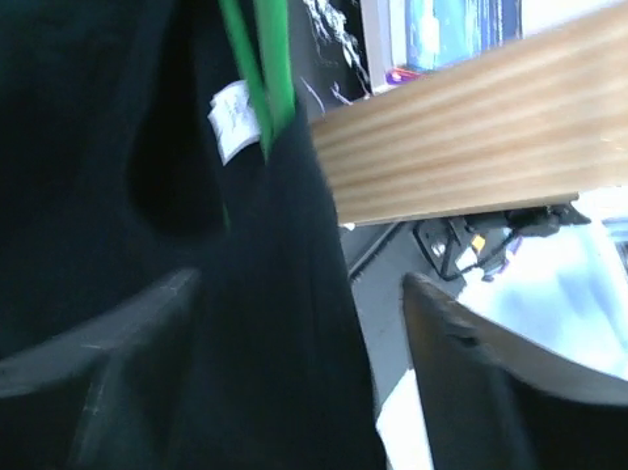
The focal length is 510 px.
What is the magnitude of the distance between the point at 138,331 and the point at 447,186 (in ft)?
0.38

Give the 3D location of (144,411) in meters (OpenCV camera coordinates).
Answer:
(-0.033, 0.035, 0.102)

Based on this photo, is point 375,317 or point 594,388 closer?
point 594,388

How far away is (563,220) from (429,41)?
22.2 centimetres

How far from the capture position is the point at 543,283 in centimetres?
72.1

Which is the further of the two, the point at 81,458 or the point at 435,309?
the point at 435,309

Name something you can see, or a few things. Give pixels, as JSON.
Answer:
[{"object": "black shirt", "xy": [46, 155]}, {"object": "green hanger", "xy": [256, 11]}, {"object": "white label", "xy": [231, 119]}]

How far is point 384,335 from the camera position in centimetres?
51.9

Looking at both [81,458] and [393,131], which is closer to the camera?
[81,458]

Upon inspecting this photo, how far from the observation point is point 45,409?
0.06 meters

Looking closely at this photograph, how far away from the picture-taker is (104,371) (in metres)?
0.08

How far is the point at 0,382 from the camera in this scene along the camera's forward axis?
2.52 inches

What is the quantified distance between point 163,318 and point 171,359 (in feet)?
0.04

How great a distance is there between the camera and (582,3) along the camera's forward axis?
687mm

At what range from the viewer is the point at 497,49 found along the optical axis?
13.7cm

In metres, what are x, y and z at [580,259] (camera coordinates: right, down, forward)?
(0.412, 0.038, 0.793)

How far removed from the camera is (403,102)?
16.1 centimetres

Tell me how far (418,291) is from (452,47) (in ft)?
1.50
